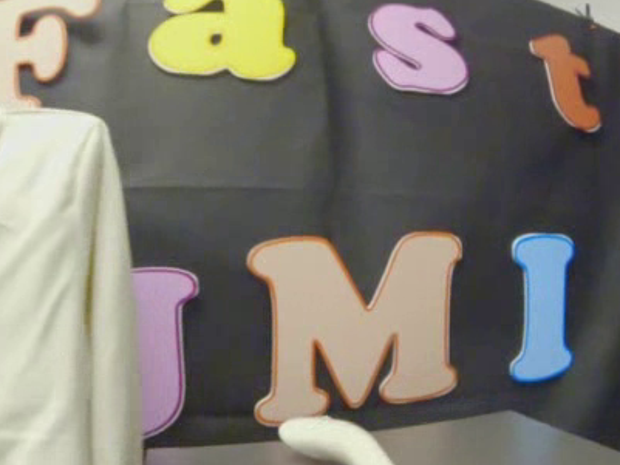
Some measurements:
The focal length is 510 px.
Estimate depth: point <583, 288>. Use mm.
The depth is 915 millimetres.
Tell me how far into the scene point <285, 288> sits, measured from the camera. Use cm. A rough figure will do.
Its depth is about 74 centimetres.
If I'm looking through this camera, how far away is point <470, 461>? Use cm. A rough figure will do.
Roughly 49 centimetres.
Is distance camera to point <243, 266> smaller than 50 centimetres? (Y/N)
N.
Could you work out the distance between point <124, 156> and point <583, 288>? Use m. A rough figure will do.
Around 0.88 metres.
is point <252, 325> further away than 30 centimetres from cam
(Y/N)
Y.
